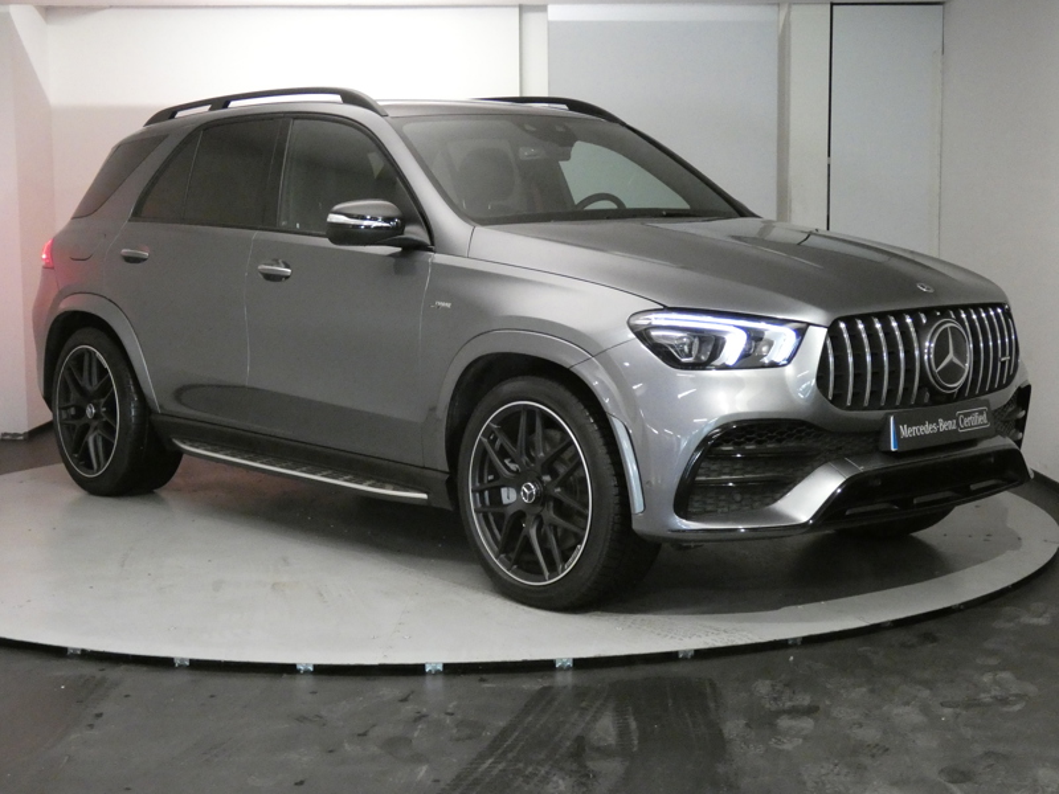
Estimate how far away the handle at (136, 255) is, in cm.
705.0
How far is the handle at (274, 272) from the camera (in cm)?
625.2
